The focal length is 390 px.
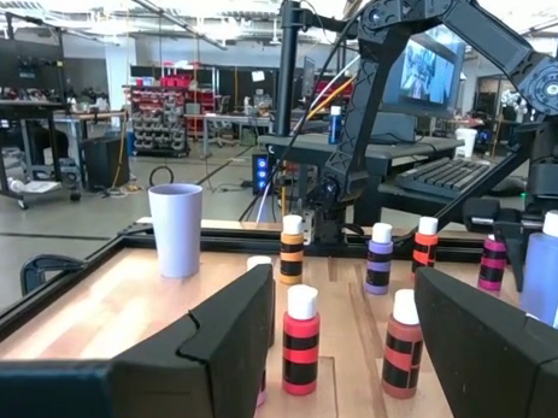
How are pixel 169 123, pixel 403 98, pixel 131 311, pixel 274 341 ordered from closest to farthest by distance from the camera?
pixel 274 341, pixel 131 311, pixel 403 98, pixel 169 123

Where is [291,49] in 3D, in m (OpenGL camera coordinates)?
(0.038, 0.473, -1.163)

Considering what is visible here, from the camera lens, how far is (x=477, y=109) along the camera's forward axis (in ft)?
14.849

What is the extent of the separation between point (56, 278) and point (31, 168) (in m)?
4.147

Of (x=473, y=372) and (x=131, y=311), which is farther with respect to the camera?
(x=131, y=311)

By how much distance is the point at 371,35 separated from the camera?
1.776 feet

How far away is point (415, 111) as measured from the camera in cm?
107.1

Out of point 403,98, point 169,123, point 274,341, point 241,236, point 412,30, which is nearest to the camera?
point 274,341

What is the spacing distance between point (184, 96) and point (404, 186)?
5.013 meters

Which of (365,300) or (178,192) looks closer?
(365,300)

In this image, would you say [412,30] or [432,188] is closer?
[412,30]

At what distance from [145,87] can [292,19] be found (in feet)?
15.210

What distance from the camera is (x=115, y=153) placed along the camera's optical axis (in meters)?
4.343

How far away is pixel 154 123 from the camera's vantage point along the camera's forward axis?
544.1cm

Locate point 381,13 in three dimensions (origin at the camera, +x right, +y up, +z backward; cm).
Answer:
(14.1, 26.7, -52.5)

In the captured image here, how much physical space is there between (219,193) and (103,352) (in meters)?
3.998

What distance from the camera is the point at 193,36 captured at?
17.073 feet

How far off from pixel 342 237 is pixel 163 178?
4.299 meters

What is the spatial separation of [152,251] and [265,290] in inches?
25.11

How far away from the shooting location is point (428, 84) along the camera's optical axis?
3.669ft

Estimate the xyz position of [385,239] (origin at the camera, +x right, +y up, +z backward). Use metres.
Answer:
(0.148, -0.042, -0.533)

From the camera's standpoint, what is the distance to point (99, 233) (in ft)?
10.530

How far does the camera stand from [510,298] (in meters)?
0.536
